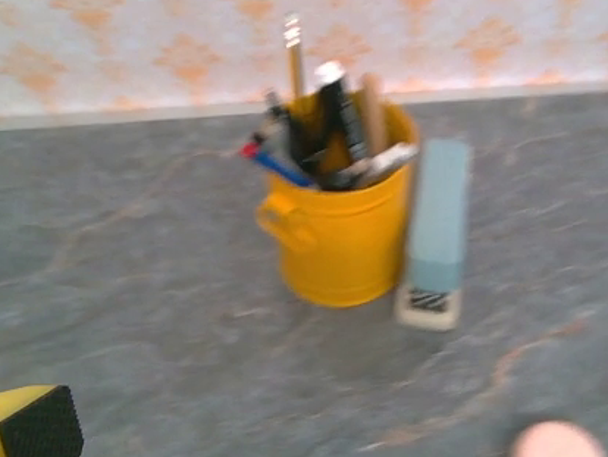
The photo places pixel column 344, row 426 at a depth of 35 centimeters.
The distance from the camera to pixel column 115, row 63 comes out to 55 centimeters.
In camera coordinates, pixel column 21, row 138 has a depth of 54 centimeters.
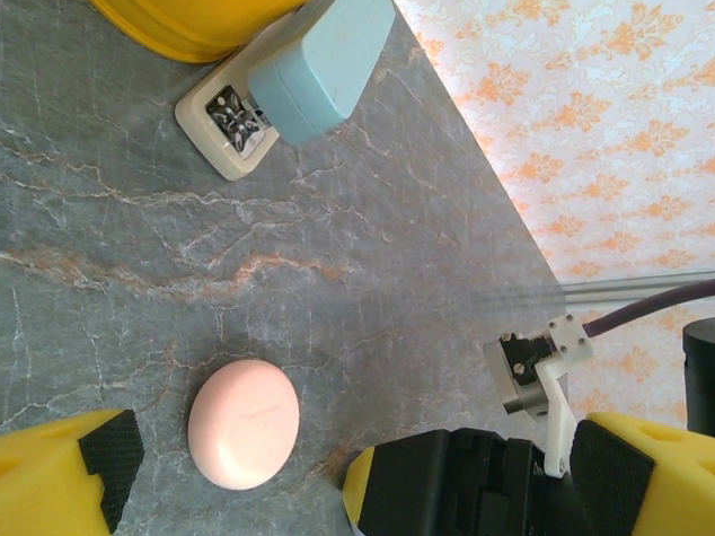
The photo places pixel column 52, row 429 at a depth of 8 centimeters.
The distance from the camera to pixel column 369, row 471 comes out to 21 centimeters.
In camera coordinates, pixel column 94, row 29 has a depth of 16 centimeters.
